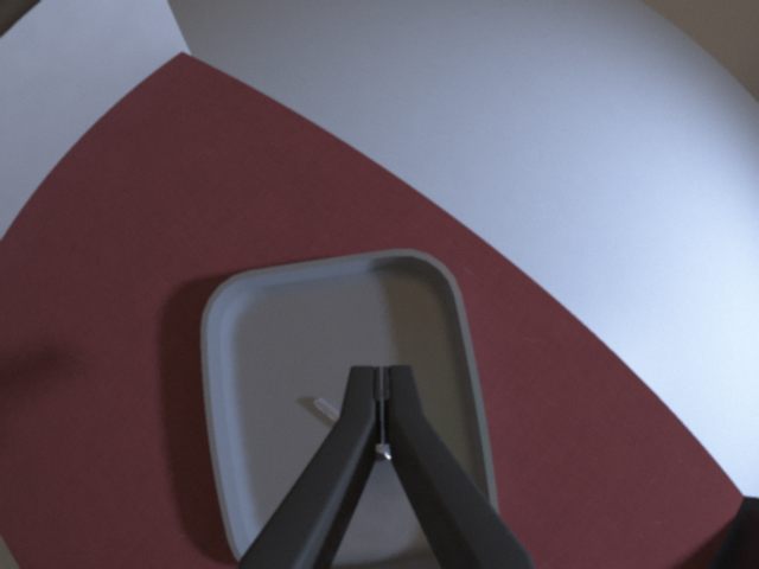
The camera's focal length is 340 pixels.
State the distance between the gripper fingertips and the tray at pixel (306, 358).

14.0 centimetres.

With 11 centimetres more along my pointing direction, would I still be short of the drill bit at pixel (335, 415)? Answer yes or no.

No.

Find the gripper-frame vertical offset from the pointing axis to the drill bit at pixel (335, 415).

9.5 centimetres down.

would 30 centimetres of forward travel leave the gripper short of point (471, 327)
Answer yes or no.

No.

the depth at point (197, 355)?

25.0 centimetres.

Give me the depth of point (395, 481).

22.0 centimetres.

